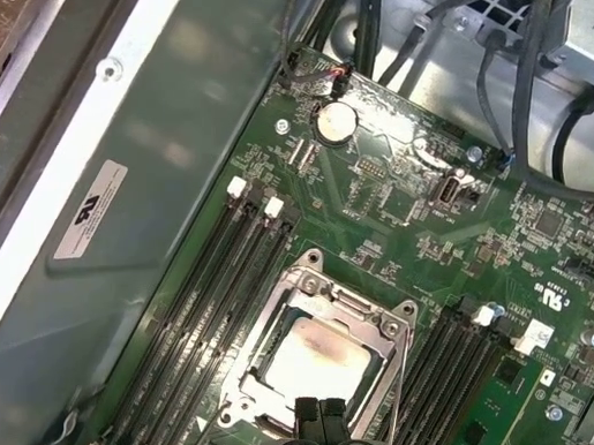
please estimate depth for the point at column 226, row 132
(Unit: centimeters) 21.9
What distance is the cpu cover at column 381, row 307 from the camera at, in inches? 9.0
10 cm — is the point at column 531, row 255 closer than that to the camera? no
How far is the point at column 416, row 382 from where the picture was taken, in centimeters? 22.7
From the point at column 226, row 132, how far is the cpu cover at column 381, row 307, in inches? 4.5
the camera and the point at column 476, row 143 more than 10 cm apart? yes
